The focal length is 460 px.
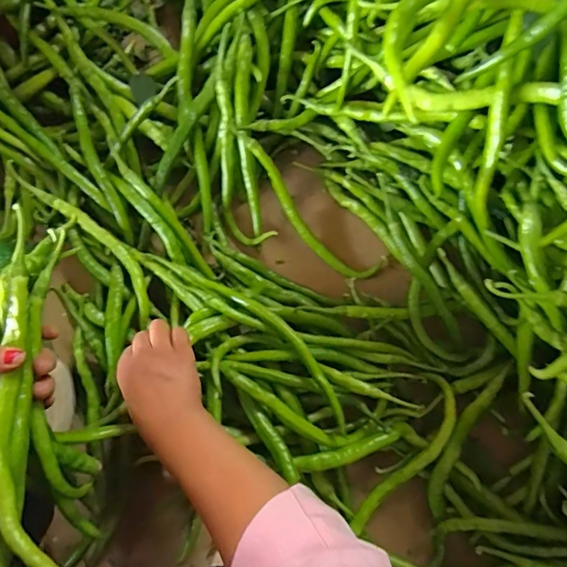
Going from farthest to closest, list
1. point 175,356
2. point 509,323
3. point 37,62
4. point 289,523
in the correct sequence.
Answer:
point 37,62 → point 509,323 → point 175,356 → point 289,523

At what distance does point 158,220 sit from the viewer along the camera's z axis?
557mm

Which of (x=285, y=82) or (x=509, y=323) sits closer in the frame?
(x=509, y=323)

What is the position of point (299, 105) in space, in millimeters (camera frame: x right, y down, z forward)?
(19, -216, 565)

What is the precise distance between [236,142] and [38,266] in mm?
278

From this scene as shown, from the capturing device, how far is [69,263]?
1.883 feet

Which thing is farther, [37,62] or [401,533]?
[37,62]

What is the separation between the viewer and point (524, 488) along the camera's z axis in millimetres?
532

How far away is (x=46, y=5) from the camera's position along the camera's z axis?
1.960 feet

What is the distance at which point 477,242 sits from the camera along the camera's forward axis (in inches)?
20.43

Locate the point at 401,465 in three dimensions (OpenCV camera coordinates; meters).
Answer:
(0.131, 0.203, 0.518)

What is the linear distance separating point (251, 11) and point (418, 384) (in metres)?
0.483

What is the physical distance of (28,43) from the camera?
598 mm

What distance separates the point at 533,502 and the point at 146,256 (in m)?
0.524

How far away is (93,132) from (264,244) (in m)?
0.264

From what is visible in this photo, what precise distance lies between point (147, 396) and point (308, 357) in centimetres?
17.1

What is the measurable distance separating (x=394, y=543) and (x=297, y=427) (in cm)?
19.1

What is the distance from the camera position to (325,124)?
596 mm

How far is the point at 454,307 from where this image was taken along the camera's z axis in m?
0.562

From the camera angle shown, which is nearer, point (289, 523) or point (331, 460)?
point (289, 523)

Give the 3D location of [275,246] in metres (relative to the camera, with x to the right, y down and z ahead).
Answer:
(-0.010, -0.049, 0.608)

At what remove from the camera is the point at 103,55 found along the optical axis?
25.78 inches

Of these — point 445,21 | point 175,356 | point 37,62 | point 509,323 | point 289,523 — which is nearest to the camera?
point 289,523
